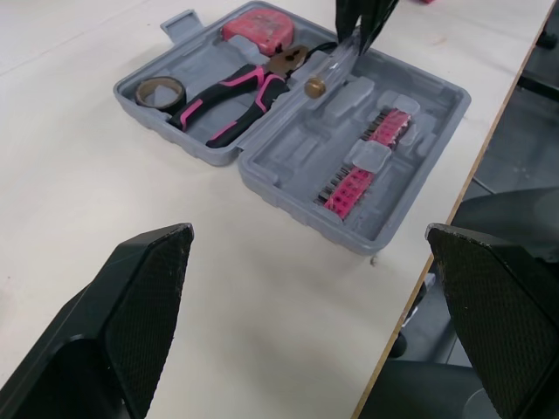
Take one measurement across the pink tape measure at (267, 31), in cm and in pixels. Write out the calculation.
Physical size ≈ 6.5 cm
Edge pixels: (233, 19), (291, 40)
Size in pixels = √((291 - 233)² + (40 - 19)²) = 62 px
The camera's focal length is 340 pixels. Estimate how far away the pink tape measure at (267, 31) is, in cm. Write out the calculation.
Distance = focal length · physical size / size in pixels = 340 · 6.5 / 62 = 35.6 cm
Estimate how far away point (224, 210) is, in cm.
24.3
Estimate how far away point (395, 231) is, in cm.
22.6
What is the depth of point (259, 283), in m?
0.217
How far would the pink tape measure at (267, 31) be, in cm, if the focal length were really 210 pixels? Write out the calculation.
Distance = focal length · physical size / size in pixels = 210 · 6.5 / 62 = 22.0 cm
